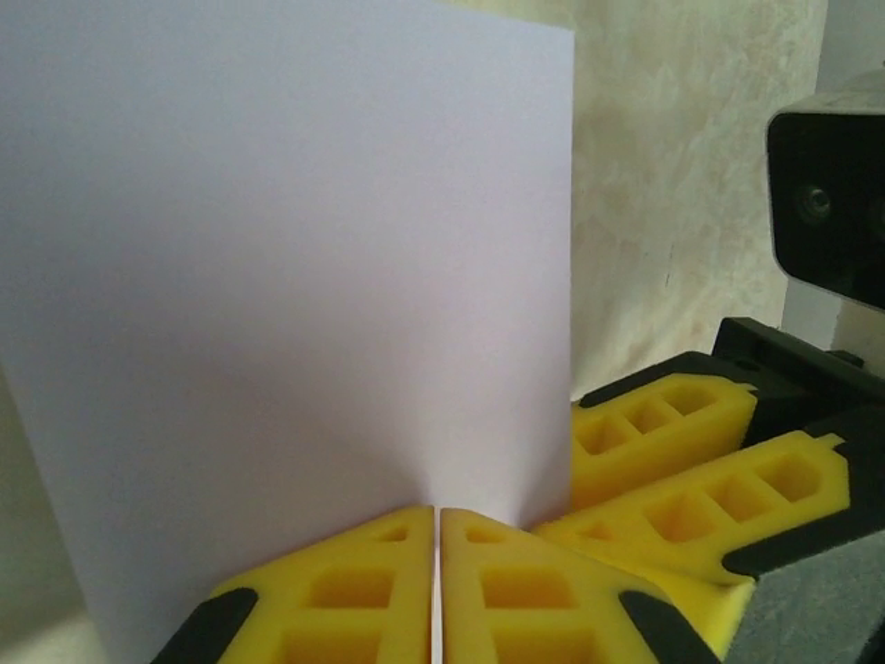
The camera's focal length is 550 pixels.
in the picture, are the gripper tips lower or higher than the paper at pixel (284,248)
lower
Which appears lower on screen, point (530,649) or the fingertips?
point (530,649)
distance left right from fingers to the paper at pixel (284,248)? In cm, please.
2.3 centimeters left
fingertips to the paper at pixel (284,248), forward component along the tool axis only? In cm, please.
approx. 0.9 centimeters
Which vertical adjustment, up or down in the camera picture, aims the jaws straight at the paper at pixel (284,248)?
up
